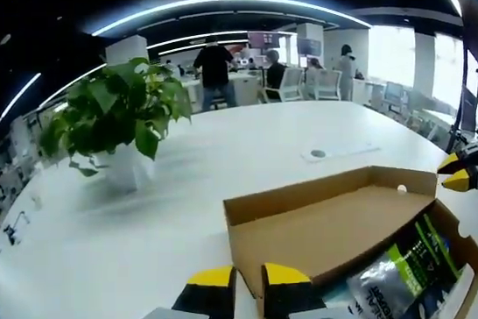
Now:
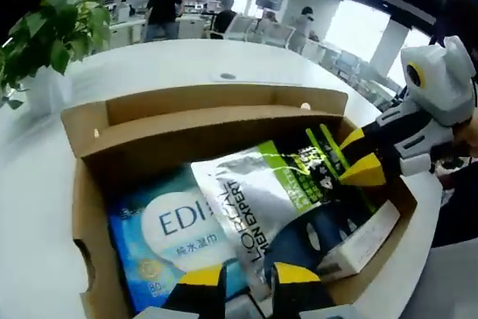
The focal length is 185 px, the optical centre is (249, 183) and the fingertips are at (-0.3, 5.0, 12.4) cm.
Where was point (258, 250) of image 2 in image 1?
out of view
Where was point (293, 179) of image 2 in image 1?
[411, 272]
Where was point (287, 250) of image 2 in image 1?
out of view
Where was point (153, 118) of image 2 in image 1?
[281, 217]
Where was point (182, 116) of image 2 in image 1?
[305, 214]
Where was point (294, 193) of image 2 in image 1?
[412, 284]
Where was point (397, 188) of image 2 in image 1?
[474, 252]
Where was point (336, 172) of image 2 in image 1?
[436, 254]
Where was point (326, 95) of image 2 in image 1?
[416, 176]
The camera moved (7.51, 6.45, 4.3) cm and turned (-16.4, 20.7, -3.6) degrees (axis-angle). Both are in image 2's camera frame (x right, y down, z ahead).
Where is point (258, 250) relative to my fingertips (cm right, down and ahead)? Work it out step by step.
Match in image 1: out of view, so can't triangulate
Depth by eye ≈ 13.0 cm
Right of the camera ≈ 0.7 cm
Down from the camera ≈ 5.0 cm
Offset = (right, down, depth) - fingertips = (0.7, 5.0, 13.0) - (-0.3, 5.0, 12.4) = (1.0, 0.0, 0.6) cm
Between the fingers? maybe
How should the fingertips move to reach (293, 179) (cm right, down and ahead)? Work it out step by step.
Match in image 1: (411, 272)
Lens distortion: too large to triangulate
Depth by eye ≈ 16.4 cm
Right of the camera = (x - centre x) * depth / focal length = (293 - 249) * 16.4 / 185 = 3.9 cm
Down from the camera = (y - centre y) * depth / focal length = (179 - 183) * 16.4 / 185 = -0.4 cm
Offset = (right, down, depth) - fingertips = (3.9, -0.4, 16.4) - (-0.3, 5.0, 12.4) = (4.2, -5.4, 4.0) cm
Between the fingers? no
